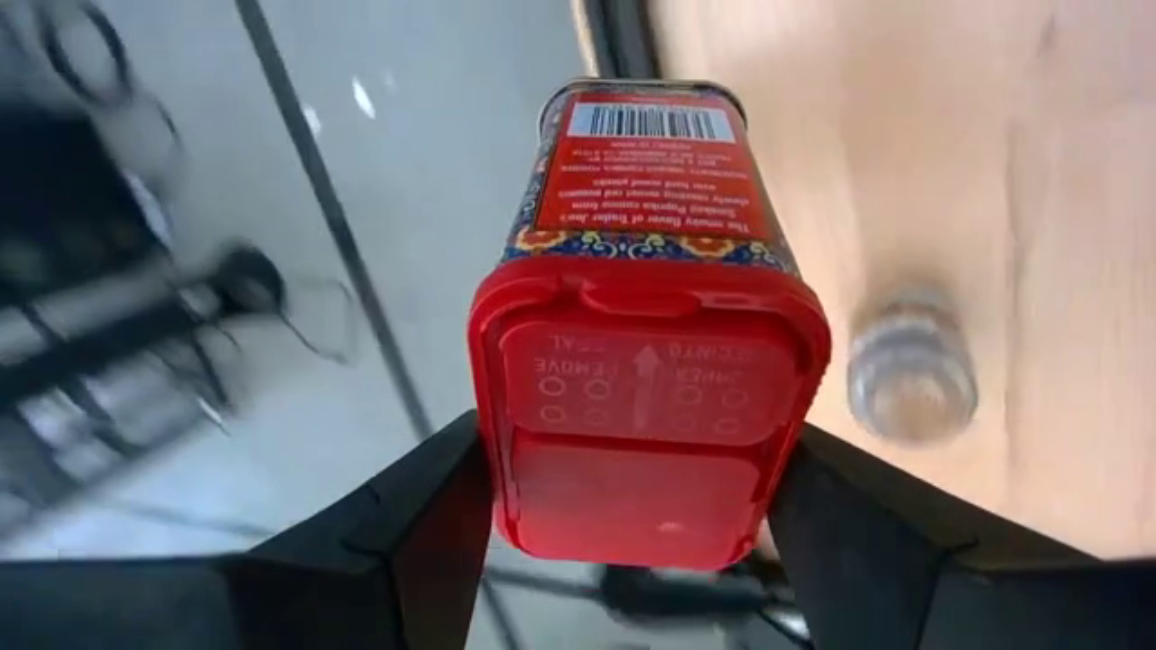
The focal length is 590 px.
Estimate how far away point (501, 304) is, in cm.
6.8
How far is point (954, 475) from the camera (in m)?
0.25
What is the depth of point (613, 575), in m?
0.33
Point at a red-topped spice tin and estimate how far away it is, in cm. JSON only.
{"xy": [643, 362], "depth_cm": 7.0}
